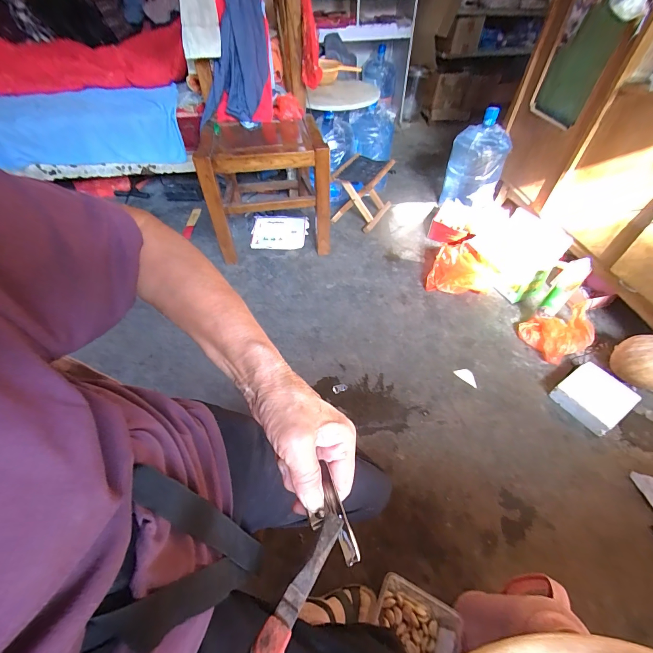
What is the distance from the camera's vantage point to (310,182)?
1640mm

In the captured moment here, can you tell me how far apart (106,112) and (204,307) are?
1.574 metres

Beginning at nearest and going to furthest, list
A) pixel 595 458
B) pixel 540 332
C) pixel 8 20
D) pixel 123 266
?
pixel 123 266 → pixel 595 458 → pixel 540 332 → pixel 8 20

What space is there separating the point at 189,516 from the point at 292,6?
1.334 metres

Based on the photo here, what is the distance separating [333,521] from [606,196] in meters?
1.398

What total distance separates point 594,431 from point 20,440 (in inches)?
47.18

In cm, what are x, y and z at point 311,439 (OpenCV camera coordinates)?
(-1.0, 7.6, 21.1)

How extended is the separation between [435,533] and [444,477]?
0.142 metres

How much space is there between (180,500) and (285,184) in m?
1.594

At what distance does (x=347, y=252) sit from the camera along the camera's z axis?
1.512m

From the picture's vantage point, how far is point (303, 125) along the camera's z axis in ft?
4.371

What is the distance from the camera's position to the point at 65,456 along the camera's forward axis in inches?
7.07

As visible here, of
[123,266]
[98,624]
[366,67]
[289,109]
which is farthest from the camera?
[366,67]

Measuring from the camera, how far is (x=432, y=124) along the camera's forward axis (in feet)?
7.604

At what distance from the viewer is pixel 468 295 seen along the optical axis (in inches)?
50.67

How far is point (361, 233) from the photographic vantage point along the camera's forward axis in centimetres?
159.7

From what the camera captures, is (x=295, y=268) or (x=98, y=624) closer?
(x=98, y=624)

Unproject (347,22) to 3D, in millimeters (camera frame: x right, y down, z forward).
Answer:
(122, -1779, 1837)

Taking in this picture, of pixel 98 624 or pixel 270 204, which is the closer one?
pixel 98 624

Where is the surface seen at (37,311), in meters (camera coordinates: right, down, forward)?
(-0.174, -0.009, 0.189)

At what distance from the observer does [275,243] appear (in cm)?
154.5

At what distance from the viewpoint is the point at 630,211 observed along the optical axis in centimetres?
99.3
